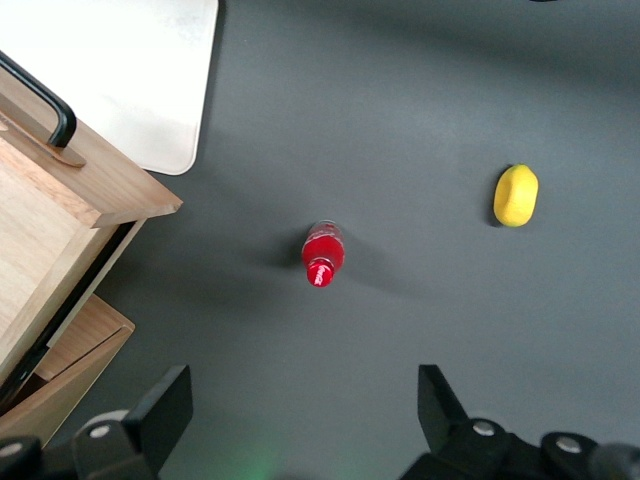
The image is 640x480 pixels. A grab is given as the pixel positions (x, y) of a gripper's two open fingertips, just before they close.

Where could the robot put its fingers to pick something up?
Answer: [[303, 240], [324, 296]]

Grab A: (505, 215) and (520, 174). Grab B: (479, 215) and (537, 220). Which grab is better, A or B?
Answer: B

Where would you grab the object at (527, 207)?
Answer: [[485, 194], [541, 196]]

